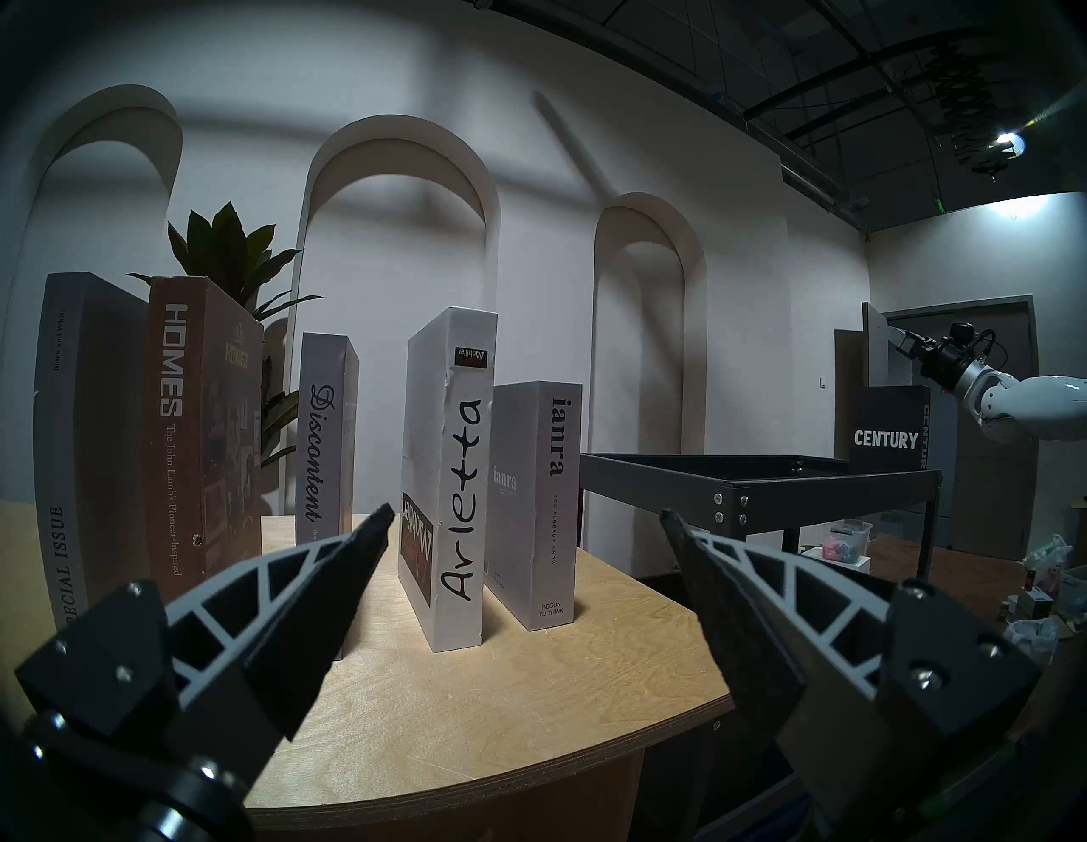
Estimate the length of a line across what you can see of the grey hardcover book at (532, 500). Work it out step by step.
Physical size ≈ 21.9 cm
Opposite edges: (528, 629), (537, 381)
Size in the image = sqrt((537 - 528)^2 + (629 - 381)^2) = 248 px
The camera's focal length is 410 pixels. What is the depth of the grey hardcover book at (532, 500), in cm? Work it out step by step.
Depth = focal length * physical size / size in the image = 410 * 21.9 / 248 = 36.2 cm
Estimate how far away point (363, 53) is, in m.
1.485
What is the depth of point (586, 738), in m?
0.223
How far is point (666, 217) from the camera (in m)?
2.300
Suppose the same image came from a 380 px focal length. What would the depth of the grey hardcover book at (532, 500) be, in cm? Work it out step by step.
Depth = focal length * physical size / size in the image = 380 * 21.9 / 248 = 33.6 cm
